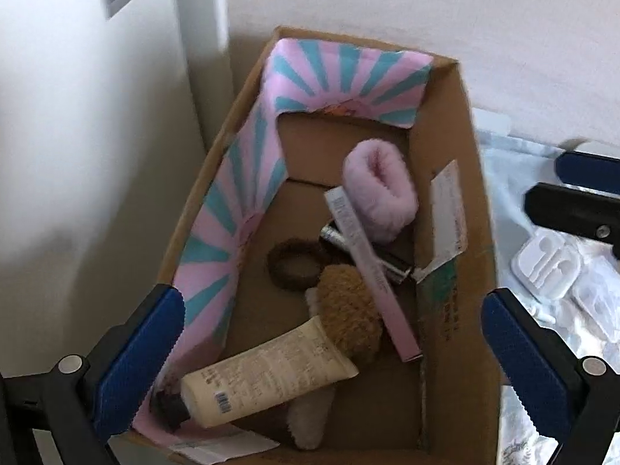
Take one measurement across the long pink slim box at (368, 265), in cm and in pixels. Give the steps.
True size ≈ 14.0 cm
Opposite edges: (332, 190), (414, 359)
Size in the image = √((414 - 332)² + (359 - 190)²) = 188 px
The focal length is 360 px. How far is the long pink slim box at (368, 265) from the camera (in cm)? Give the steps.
Distance from the camera = focal length · true size / size in the image = 360 · 14.0 / 188 = 26.8 cm
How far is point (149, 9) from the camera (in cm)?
21.7
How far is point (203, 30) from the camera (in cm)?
28.1
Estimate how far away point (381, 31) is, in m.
0.307
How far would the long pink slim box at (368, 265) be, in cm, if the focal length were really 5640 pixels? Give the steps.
Distance from the camera = focal length · true size / size in the image = 5640 · 14.0 / 188 = 420.0 cm
